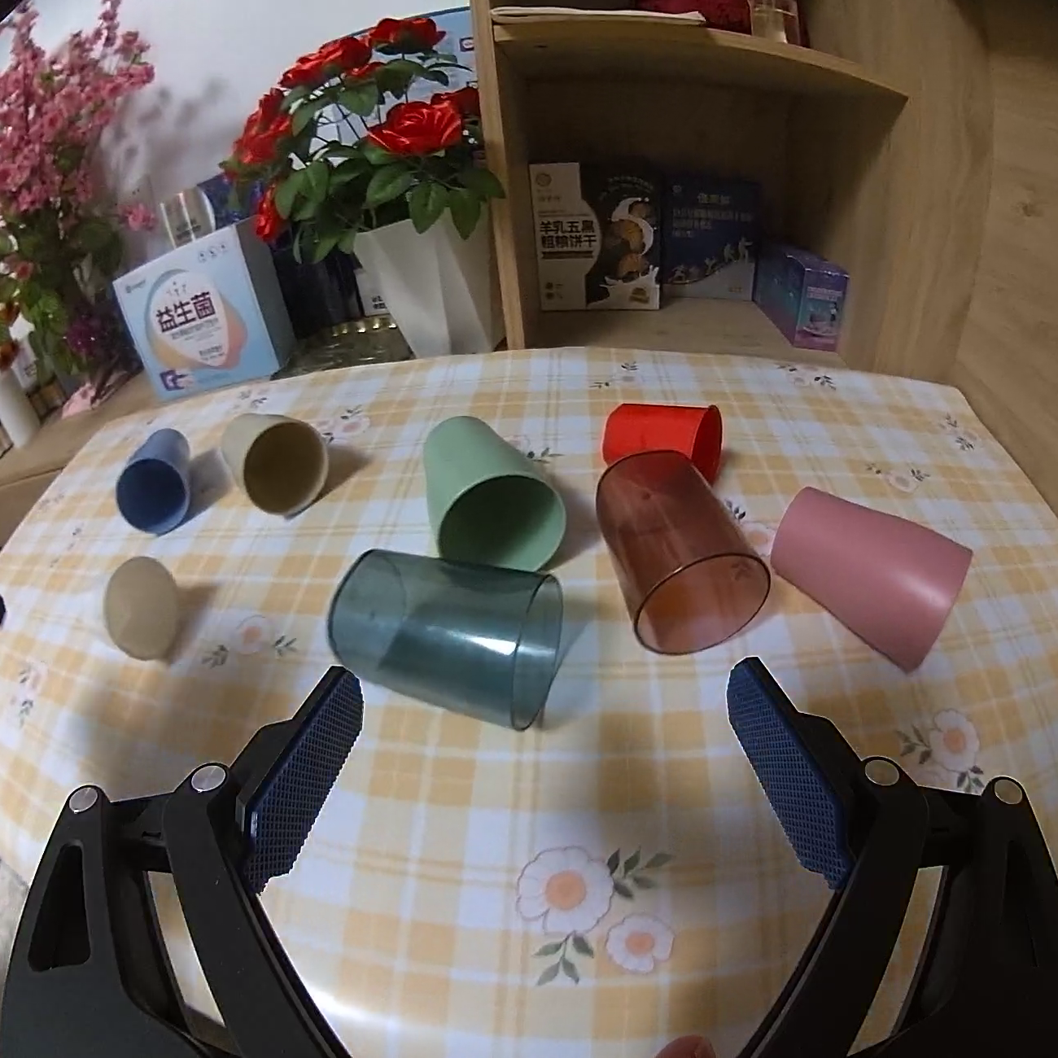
> Suppose the image is cut down the middle and the two halves trade places. Would the blue cup at x=152, y=490 then sit in the right-hand half?
A) yes B) no
A)
> Does the beige cup at x=139, y=601 fail to be nearer the lens than the blue cup at x=152, y=490?
A) no B) yes
A)
> Imagine looking back at the camera from the far side of the scene. Would the beige cup at x=139, y=601 be on your right or left compared to the brown cup at x=668, y=541?
A) right B) left
A)
> Which side should I shove the beige cup at x=139, y=601 from, right or left, so it slides out of the frame across the more distant side edge?
A) right B) left
B)
> Switching sharp focus from the blue cup at x=152, y=490 to the beige cup at x=139, y=601, should the focus distance move farther or nearer?
A) farther B) nearer
B)
> When the blue cup at x=152, y=490 is pulled away from the green cup at x=491, y=509, which side of the blue cup at x=152, y=490 goes last, right or left?
A) left B) right
B)
